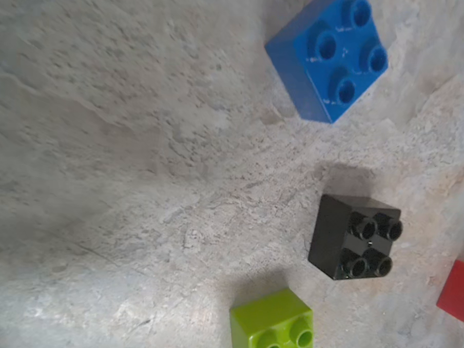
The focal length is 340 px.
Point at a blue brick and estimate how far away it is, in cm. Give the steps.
Location: (326, 52)
Edges: (282, 80), (376, 31)
Apparent size = √((376 - 282)² + (80 - 31)²) = 106 px
Physical size ≈ 3.6 cm
Distance from the camera = focal length × physical size / apparent size = 340 × 3.6 / 106 = 11.5 cm
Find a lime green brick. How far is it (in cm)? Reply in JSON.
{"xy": [274, 322], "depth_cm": 14.1}
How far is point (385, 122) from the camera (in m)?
0.158
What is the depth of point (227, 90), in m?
0.120
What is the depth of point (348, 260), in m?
0.146
